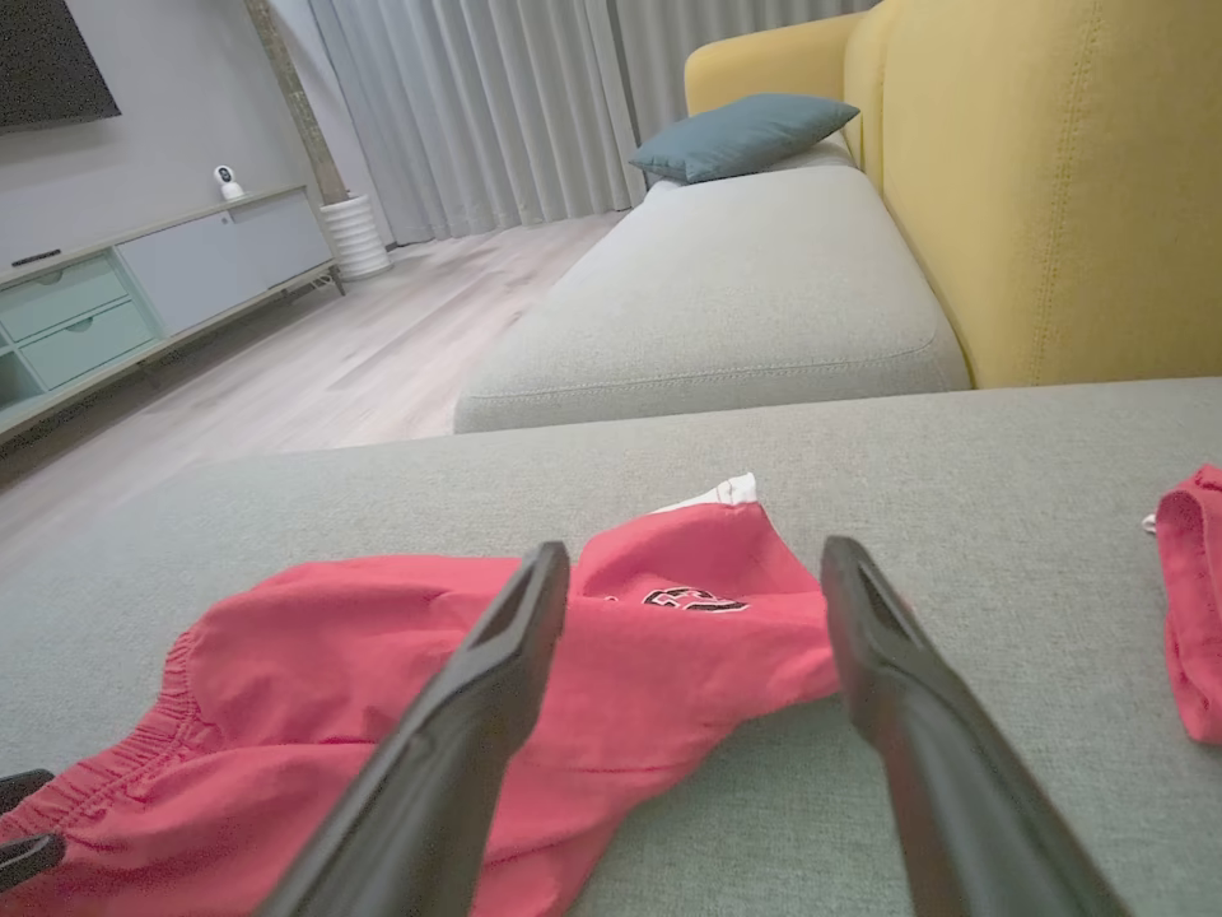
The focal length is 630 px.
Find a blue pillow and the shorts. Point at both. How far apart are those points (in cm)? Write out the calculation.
Blue pillow: pixel (742, 135), depth ~ 151.3 cm
Shorts: pixel (381, 688), depth ~ 21.2 cm
Gap in the image plane ~ 100.0 cm
Depth gap = 151.3 - 21.2 = 130.1 cm
Straight-line distance = sqrt(gap in the image plane**2 + depth gap**2) = sqrt(100.0**2 + 130.1**2) = 164.1 cm
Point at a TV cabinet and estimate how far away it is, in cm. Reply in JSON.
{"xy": [61, 319], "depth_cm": 180.4}
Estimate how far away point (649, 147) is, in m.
1.711
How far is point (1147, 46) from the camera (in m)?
0.383
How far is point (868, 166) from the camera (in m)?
1.505
